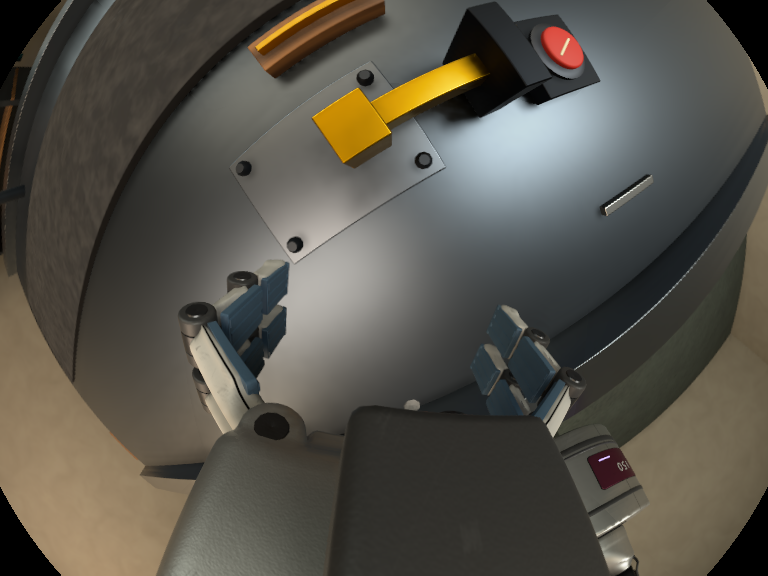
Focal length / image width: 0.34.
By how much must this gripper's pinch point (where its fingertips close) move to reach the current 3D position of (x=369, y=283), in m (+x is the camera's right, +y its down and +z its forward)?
(-0.023, -0.025, 0.218)

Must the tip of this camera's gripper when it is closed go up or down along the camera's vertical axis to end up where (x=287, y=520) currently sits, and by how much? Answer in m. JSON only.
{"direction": "down", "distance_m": 0.018}

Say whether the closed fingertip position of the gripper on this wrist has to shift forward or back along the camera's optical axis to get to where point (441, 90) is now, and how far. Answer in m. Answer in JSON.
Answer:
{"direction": "forward", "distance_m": 0.038}

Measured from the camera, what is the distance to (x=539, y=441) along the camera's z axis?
28 mm

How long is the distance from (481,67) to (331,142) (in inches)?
6.45

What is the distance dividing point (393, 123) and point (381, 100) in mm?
26

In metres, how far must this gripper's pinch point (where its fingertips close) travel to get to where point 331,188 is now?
0.197

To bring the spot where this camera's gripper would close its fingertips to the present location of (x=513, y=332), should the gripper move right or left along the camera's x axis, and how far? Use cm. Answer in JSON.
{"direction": "right", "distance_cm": 6.3}

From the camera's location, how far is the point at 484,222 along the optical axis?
328 millimetres

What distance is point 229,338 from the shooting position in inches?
3.23

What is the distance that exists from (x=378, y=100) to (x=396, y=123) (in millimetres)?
31

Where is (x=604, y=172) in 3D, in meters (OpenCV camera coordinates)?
(0.353, -0.185, 0.282)

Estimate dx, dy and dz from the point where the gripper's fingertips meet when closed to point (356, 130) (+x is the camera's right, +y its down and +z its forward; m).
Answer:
(-0.026, -0.151, 0.042)

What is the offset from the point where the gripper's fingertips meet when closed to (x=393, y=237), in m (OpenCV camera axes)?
(0.010, -0.086, 0.192)

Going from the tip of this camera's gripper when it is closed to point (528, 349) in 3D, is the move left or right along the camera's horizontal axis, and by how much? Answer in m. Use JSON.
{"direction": "right", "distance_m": 0.064}

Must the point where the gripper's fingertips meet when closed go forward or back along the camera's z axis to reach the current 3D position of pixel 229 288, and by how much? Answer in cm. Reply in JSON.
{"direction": "back", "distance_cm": 4.8}

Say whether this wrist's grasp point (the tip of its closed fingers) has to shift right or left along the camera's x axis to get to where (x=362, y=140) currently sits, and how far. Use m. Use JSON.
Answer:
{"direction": "left", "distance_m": 0.021}

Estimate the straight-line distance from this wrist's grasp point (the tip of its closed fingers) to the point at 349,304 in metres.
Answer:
0.237

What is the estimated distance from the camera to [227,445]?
3.7 cm

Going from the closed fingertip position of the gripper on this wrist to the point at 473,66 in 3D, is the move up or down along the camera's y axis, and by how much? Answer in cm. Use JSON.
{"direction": "up", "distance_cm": 22.9}
